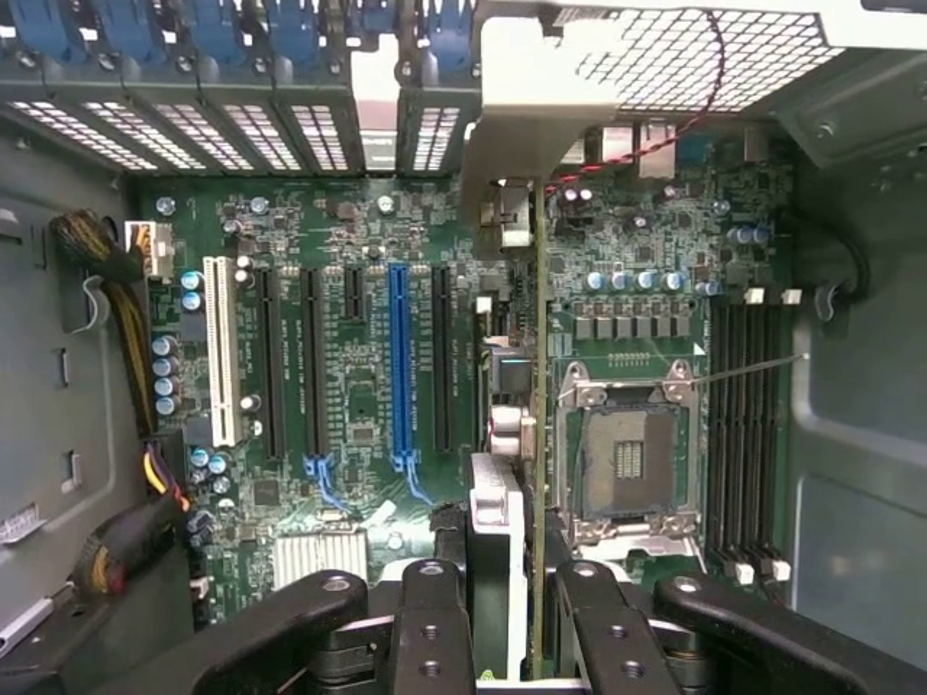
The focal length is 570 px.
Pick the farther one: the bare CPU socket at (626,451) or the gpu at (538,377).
the bare CPU socket
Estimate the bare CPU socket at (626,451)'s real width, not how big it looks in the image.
around 4.7 centimetres
